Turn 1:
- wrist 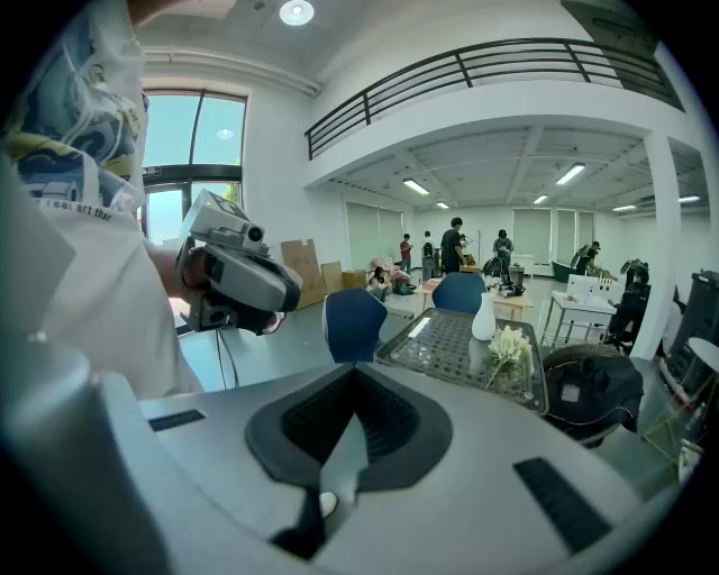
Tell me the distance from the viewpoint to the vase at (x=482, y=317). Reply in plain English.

Roughly 0.63 m from the viewpoint.

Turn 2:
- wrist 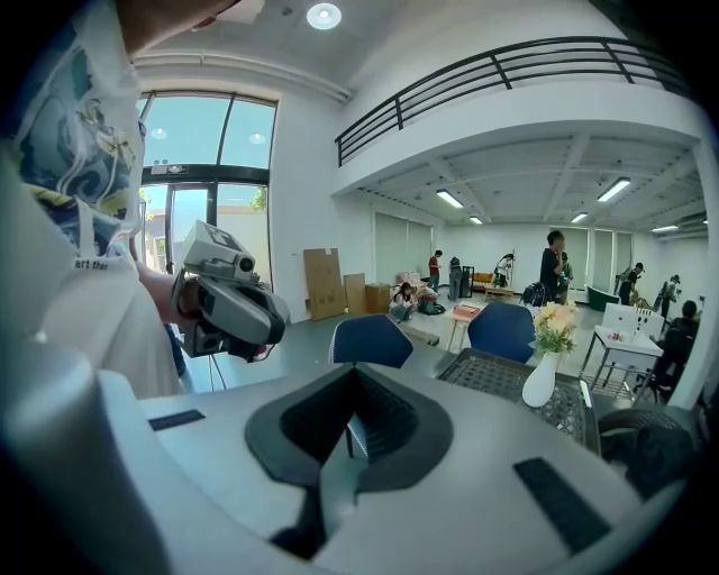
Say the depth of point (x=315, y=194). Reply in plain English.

Maybe 2.98 m.

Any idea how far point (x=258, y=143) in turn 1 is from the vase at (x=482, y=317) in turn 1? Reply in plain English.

4.00 m or so.

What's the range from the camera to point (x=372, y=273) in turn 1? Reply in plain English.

I'd say 4.61 m.

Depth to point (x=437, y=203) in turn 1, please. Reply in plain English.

Looks like 5.27 m.

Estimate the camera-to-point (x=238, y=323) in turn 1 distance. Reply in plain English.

Roughly 0.17 m.

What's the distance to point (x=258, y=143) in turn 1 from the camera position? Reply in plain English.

It's about 2.30 m away.

